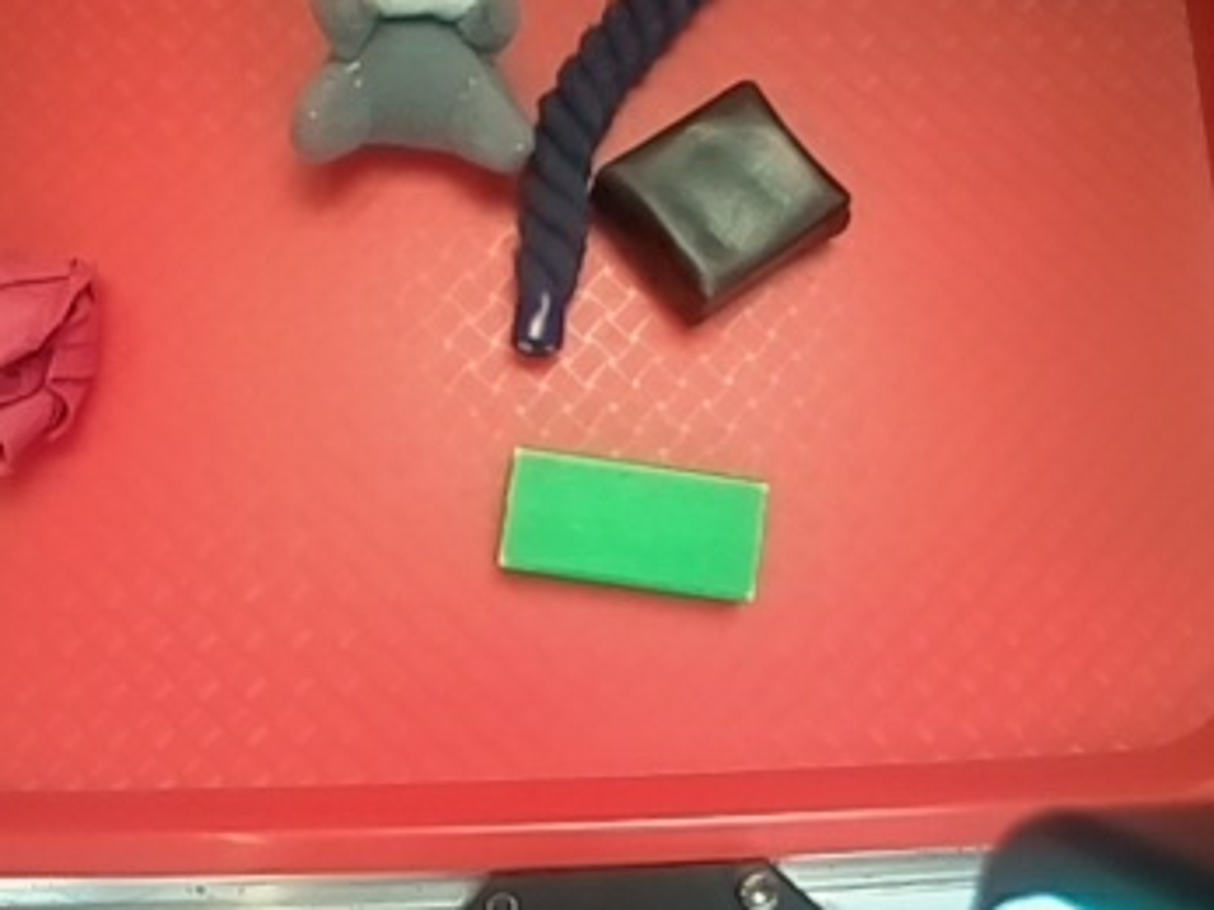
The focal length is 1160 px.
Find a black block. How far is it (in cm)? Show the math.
Location: (718, 197)
Edge pixels: (655, 241), (799, 147)
Apparent size = √((799 - 655)² + (241 - 147)²) = 172 px
Physical size ≈ 4.7 cm
Depth = focal length · physical size / apparent size = 1160 · 4.7 / 172 = 31.7 cm
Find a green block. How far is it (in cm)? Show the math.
Location: (631, 530)
Edge pixels: (504, 509), (764, 545)
Apparent size = √((764 - 504)² + (545 - 509)²) = 262 px
Physical size ≈ 6.9 cm
Depth = focal length · physical size / apparent size = 1160 · 6.9 / 262 = 30.5 cm
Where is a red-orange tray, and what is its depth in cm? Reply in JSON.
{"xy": [1023, 603], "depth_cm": 31.8}
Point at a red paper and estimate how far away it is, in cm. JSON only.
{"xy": [1, 351], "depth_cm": 27.5}
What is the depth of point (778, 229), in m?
0.305
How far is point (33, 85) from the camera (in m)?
0.321
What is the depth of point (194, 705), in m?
0.305
